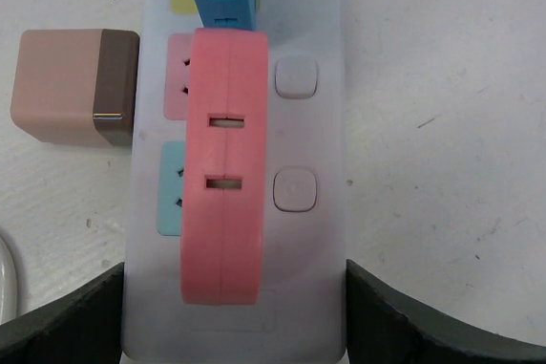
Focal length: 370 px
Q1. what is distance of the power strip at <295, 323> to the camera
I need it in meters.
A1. 0.124 m.

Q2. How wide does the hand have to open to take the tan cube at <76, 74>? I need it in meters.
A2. 0.044 m.

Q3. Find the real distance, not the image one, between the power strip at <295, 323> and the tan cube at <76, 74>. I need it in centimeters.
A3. 11.9 cm.

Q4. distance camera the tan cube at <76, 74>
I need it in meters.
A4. 0.136 m.

